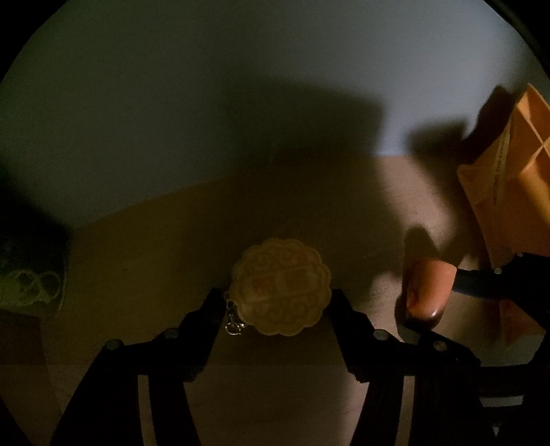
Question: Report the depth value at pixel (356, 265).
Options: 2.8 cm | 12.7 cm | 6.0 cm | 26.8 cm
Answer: 12.7 cm

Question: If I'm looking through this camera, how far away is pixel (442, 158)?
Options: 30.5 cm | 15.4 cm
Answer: 15.4 cm

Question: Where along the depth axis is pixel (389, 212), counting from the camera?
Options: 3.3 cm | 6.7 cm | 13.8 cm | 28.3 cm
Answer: 13.8 cm

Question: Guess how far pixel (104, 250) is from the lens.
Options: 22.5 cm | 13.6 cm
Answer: 13.6 cm

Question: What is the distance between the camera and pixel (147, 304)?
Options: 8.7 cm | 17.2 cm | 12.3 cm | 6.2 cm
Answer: 12.3 cm

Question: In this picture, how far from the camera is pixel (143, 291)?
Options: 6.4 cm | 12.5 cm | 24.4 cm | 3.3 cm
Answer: 12.5 cm

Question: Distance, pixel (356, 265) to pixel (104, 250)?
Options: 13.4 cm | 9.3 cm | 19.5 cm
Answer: 19.5 cm

